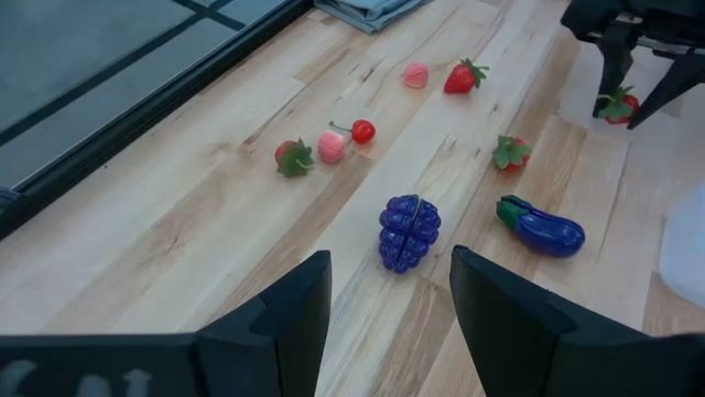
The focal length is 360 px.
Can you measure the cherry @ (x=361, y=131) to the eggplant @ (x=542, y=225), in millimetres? 189
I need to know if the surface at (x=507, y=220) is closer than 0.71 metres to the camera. yes
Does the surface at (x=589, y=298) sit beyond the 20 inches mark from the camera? no
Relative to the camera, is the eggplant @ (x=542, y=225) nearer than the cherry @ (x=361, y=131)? yes
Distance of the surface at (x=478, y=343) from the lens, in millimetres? 86
